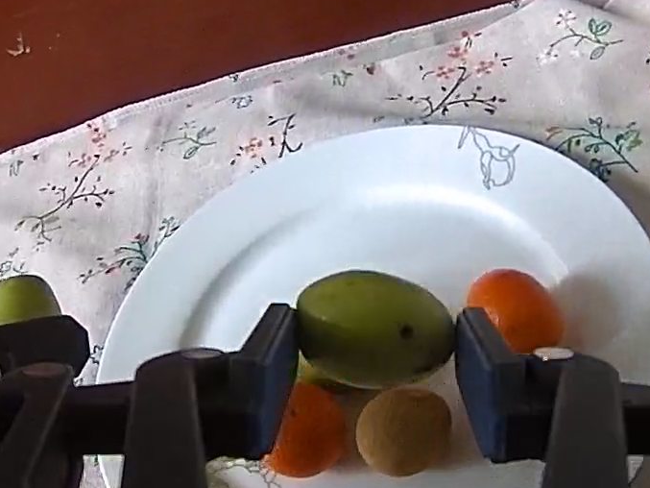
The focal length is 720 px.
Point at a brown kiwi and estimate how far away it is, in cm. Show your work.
Pixel: (402, 430)
Opposite edges: (355, 431), (452, 431)
Span in pixels = 452 − 355 = 97 px
True span ≈ 2.8 cm
Distance from the camera = focal length × true span ÷ span in pixels = 720 × 2.8 ÷ 97 = 20.8 cm
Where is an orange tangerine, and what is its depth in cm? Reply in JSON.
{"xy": [515, 305], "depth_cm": 20.6}
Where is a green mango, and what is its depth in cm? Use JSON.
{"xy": [373, 329], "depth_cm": 13.7}
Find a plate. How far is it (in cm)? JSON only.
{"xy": [382, 208], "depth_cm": 29.0}
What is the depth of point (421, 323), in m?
0.139
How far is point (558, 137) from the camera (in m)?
0.289
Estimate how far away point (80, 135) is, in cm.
39.0
